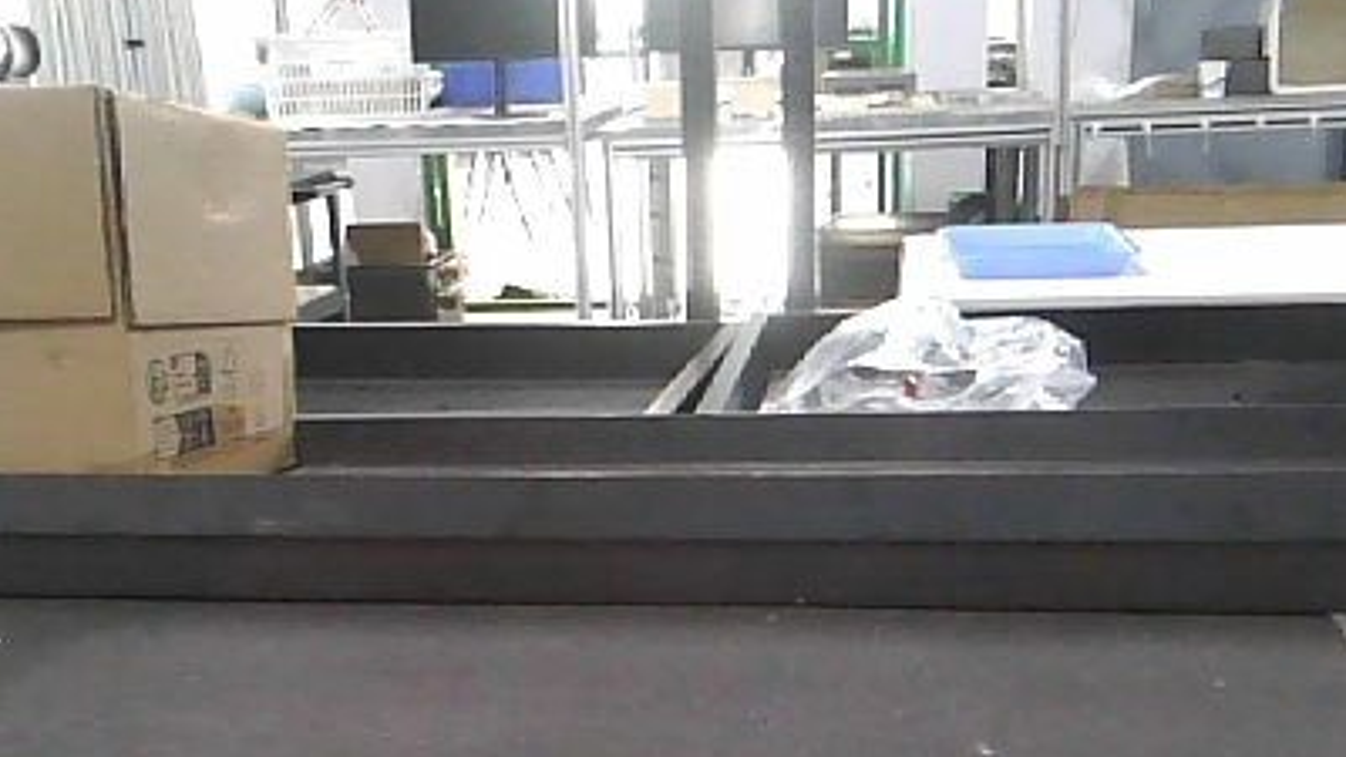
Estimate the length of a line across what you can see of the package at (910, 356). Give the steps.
Actual size ~ 27.7 cm
Endpoints: (805, 356), (1085, 356)
Size in pixels = 1085 - 805 = 280 px
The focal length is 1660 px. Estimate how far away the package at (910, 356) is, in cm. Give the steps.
Distance from the camera = focal length * actual size / size in pixels = 1660 * 27.7 / 280 = 164.2 cm
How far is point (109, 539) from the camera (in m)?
0.987
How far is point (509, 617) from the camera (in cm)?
93.5
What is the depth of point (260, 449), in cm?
117.9
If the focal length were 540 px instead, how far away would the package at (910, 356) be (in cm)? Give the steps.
Distance from the camera = focal length * actual size / size in pixels = 540 * 27.7 / 280 = 53.4 cm
